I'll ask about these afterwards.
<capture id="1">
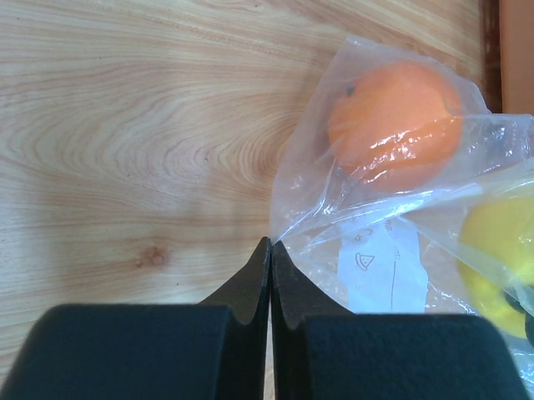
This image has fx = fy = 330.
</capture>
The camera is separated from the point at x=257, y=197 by 193 millimetres.
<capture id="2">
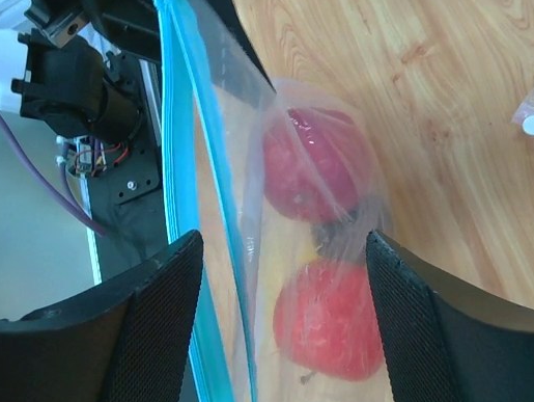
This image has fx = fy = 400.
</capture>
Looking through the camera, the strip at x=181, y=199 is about 152 millimetres away.
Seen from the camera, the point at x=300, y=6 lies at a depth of 450 millimetres.
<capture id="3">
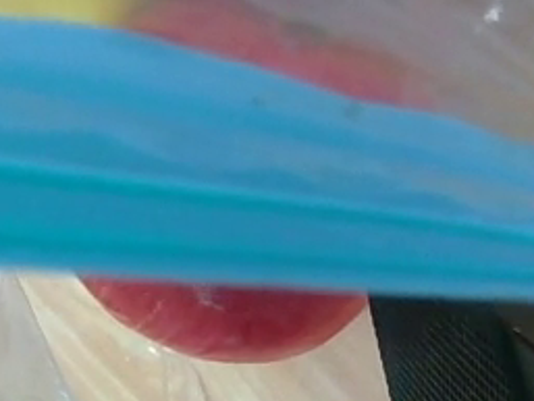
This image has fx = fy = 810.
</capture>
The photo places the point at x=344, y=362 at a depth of 250 millimetres.
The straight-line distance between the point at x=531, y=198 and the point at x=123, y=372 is 141 millimetres.
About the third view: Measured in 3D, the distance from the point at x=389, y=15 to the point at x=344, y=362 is 104 millimetres.
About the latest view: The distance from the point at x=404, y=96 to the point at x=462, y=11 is 28 millimetres.
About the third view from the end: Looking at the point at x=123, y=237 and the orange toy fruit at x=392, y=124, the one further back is the orange toy fruit at x=392, y=124.
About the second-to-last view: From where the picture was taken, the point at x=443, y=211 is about 357 millimetres away.
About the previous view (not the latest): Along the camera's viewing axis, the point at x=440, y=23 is 386 millimetres out.
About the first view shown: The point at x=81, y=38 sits 135 millimetres from the camera.
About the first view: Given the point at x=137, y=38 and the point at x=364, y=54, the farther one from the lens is the point at x=364, y=54.
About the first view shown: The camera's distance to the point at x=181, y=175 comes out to 165 millimetres.
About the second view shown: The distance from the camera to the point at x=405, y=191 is 372 millimetres.
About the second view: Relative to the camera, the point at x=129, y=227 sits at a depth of 478 millimetres.
